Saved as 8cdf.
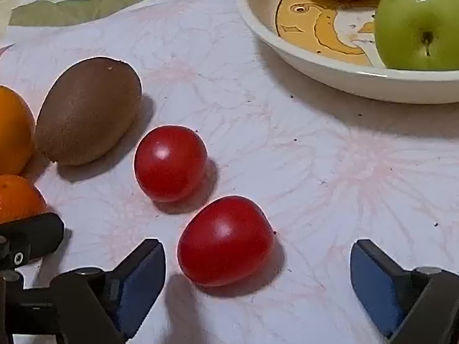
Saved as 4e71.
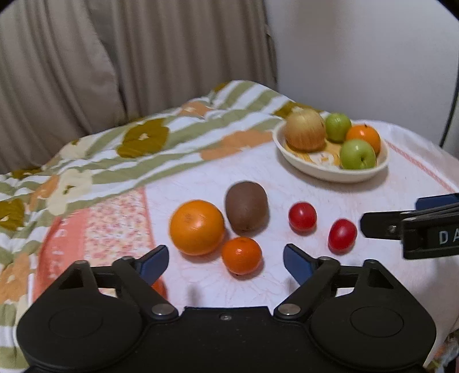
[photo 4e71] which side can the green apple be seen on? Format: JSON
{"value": "right"}

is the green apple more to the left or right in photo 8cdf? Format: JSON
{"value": "right"}

